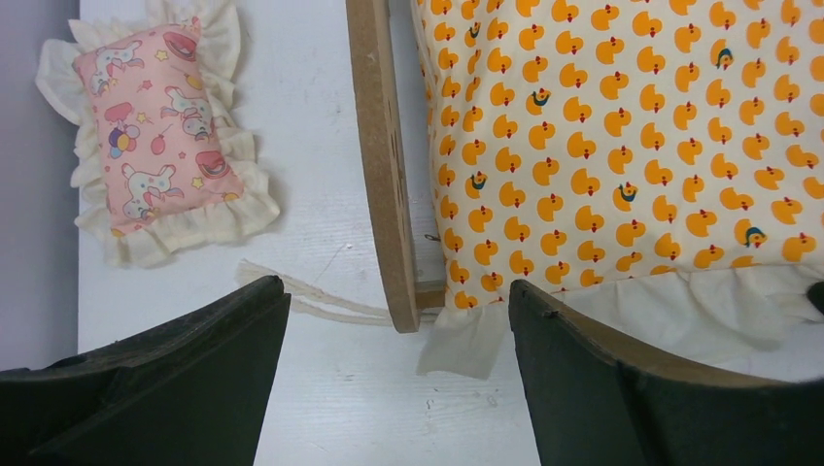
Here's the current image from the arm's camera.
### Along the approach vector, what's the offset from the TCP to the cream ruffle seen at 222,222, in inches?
7.4 inches

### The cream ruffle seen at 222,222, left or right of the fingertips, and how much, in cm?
left: 18.1 centimetres

